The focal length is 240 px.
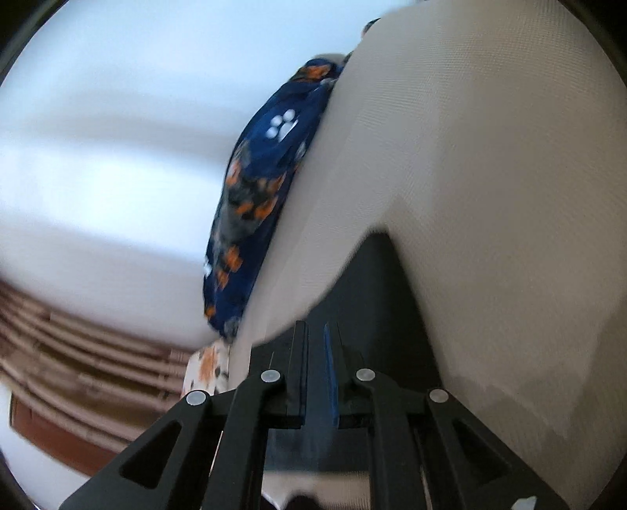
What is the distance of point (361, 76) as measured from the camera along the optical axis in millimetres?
303

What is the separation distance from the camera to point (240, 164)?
47.7cm

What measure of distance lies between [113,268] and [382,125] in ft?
3.475

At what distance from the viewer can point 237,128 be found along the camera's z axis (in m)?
0.526

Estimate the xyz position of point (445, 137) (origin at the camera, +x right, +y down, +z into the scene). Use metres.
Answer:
(0.105, -0.098, 0.146)

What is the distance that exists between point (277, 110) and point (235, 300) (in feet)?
1.659

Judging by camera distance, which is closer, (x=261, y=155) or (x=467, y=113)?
(x=467, y=113)

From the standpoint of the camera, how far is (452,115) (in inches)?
5.47

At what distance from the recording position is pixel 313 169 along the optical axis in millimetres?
416

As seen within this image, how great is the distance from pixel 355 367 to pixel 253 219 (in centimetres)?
48.1

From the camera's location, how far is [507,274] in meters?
0.088

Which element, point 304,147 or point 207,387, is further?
point 207,387

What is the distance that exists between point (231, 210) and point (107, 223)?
551 mm

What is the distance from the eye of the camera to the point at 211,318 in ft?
2.600

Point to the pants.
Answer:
(376, 283)

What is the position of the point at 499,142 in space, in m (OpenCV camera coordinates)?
(0.117, -0.075, 0.099)

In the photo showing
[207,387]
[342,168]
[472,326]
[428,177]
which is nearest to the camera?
[472,326]

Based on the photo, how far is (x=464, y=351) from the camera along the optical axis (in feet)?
0.331
